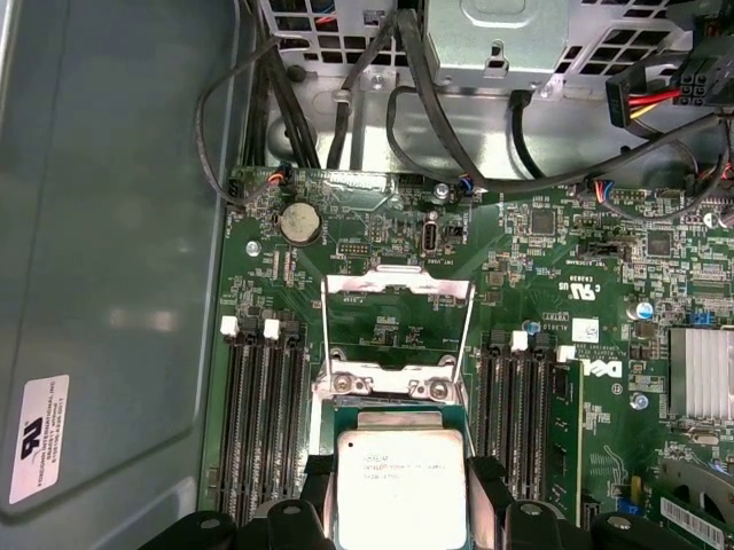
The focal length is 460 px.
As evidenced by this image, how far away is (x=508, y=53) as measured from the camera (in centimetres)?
15.5

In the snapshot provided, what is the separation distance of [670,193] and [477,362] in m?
0.131

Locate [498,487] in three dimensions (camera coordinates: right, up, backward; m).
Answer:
(0.035, -0.055, -0.121)

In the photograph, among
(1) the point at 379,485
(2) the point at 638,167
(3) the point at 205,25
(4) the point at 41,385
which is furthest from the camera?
(2) the point at 638,167

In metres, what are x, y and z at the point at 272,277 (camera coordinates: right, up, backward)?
(-0.048, 0.002, -0.232)

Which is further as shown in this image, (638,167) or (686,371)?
(638,167)

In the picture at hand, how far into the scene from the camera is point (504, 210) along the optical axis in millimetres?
232

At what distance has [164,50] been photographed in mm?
166

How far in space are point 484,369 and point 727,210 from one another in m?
0.147

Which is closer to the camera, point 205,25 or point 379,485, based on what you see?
point 379,485

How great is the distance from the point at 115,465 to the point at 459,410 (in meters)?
0.120

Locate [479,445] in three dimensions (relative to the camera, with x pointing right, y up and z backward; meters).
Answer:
(0.054, -0.079, -0.217)

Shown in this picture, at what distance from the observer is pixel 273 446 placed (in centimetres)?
22.0

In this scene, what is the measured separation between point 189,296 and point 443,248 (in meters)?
0.124

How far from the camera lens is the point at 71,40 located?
11.5 cm

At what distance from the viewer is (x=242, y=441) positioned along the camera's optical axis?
0.220m

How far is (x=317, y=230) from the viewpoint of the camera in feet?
0.747

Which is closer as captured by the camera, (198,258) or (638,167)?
(198,258)

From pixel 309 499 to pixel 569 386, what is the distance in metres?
0.131

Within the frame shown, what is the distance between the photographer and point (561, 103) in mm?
250

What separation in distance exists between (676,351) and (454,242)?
11.8 cm

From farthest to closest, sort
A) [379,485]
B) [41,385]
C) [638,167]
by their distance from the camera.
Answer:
1. [638,167]
2. [379,485]
3. [41,385]

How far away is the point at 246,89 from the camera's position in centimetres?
25.2
